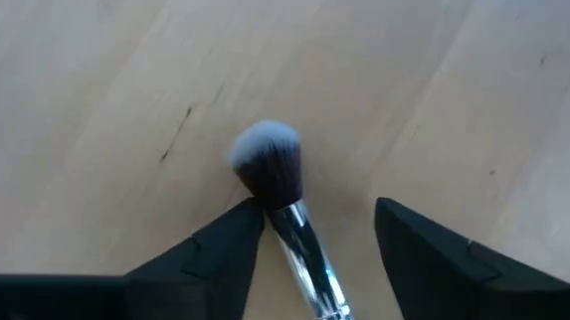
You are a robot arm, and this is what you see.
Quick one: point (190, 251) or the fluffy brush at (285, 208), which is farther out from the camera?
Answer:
The fluffy brush at (285, 208) sits farther back.
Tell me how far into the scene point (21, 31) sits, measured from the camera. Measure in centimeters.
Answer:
Estimated at 8.8cm.
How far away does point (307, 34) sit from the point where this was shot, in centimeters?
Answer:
It's about 9.6cm away.
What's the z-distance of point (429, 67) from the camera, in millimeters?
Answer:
Looks like 99mm.
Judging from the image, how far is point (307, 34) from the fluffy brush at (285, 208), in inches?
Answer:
About 2.0in, straight-line.
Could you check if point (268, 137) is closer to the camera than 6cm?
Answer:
No
